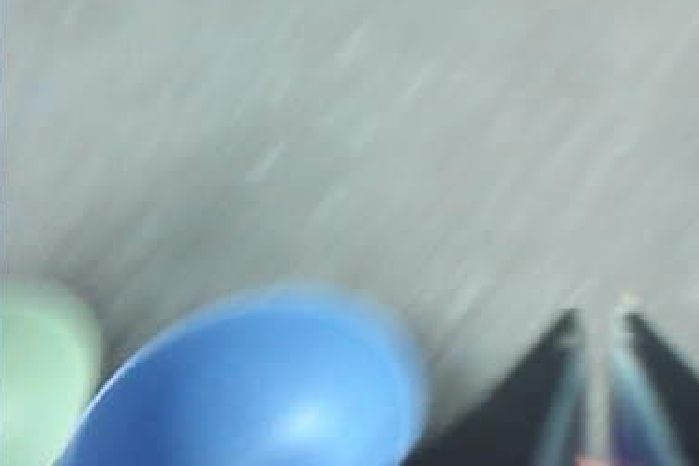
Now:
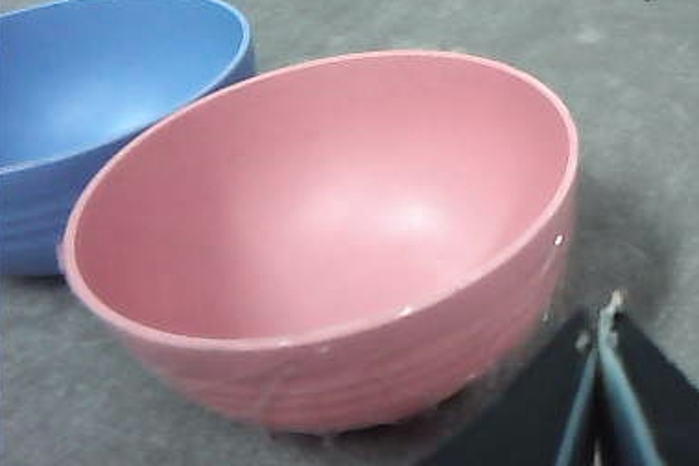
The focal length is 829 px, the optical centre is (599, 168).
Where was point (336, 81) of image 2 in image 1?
out of view
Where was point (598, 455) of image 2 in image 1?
on the gripper
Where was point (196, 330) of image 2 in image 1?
out of view
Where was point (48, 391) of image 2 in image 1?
out of view
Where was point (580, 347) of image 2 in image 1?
on the gripper
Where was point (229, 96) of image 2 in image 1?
out of view
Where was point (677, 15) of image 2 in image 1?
out of view
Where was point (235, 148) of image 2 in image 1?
out of view
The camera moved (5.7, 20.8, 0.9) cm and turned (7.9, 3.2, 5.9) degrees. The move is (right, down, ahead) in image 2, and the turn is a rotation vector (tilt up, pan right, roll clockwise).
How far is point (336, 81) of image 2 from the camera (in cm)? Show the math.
In image 1: out of view, so can't triangulate
Estimated depth ≈ 31.5 cm
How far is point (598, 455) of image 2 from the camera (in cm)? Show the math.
In image 1: it moves with the camera, so can't triangulate
Estimated depth ≈ 12.3 cm
